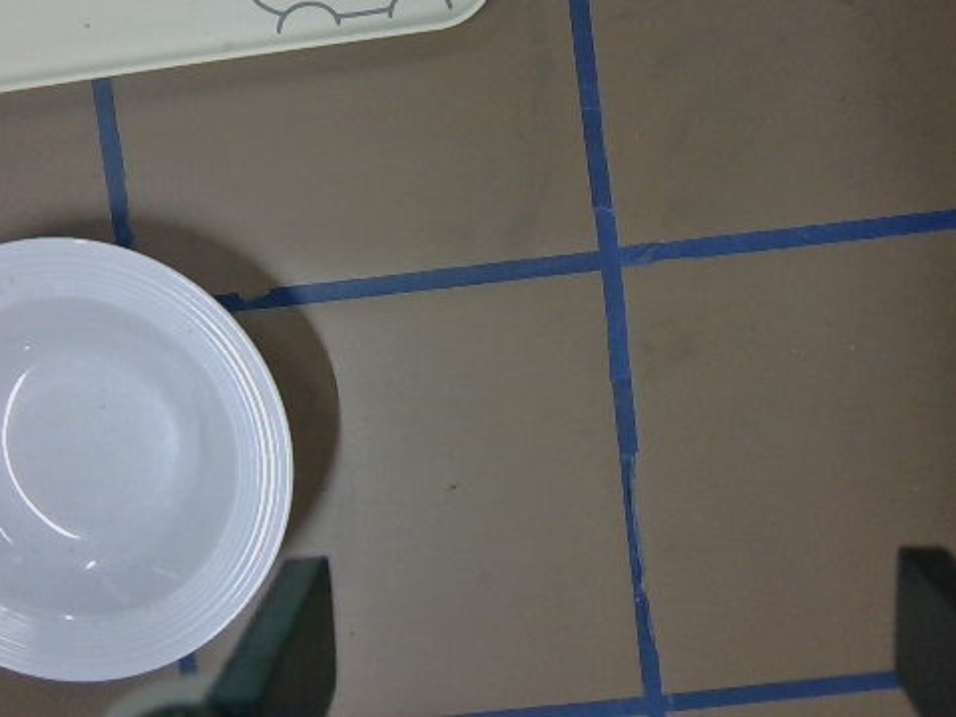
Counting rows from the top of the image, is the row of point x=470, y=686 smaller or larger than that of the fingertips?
The row number is larger for point x=470, y=686.
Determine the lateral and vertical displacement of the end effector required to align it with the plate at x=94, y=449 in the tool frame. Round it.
The sideways and vertical offset from the gripper's axis to the plate at x=94, y=449 is 10 in to the left and 3 in down.
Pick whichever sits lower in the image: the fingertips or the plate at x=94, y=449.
In the image, the fingertips appear lower than the plate at x=94, y=449.
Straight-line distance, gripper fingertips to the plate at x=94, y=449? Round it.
From the fingertips, the distance to the plate at x=94, y=449 comes to 16 in.
